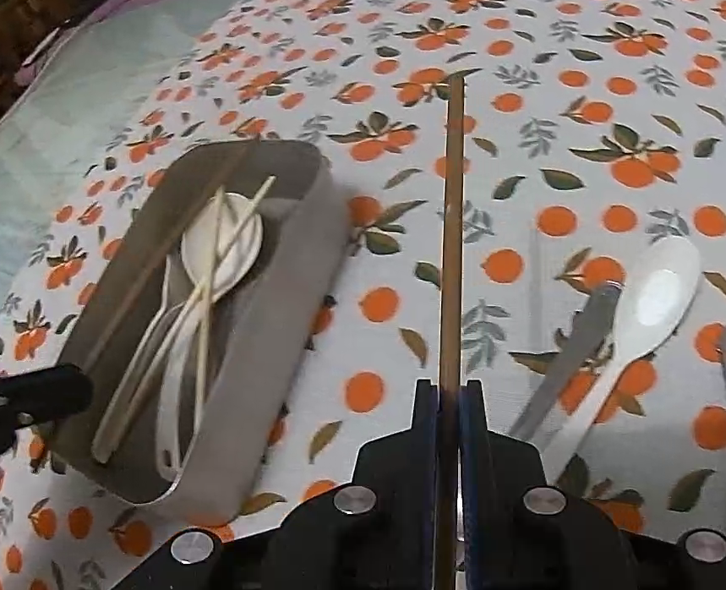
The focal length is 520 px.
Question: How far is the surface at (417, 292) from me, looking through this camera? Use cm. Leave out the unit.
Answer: 27.3

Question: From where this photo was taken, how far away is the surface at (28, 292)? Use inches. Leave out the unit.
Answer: 16.0

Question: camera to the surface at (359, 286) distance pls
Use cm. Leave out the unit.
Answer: 28.7

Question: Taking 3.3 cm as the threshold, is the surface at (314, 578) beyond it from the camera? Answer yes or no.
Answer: yes

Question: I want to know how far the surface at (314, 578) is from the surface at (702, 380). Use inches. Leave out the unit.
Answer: 8.1

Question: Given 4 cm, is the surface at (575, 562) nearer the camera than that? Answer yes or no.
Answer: no

